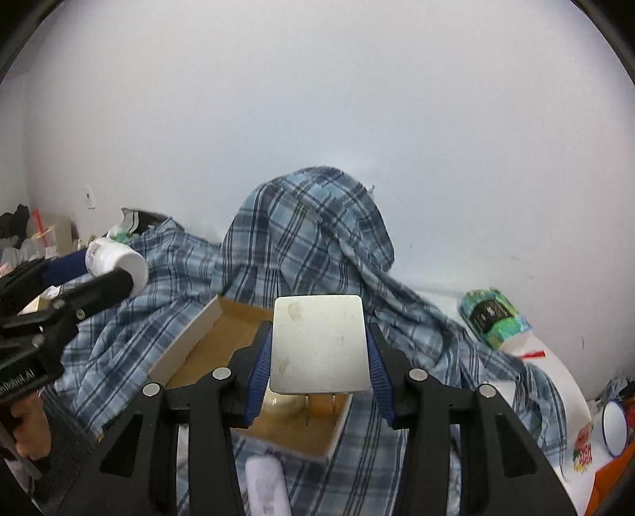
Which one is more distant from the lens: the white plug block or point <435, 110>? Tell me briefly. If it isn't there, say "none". Point <435, 110> is more distant.
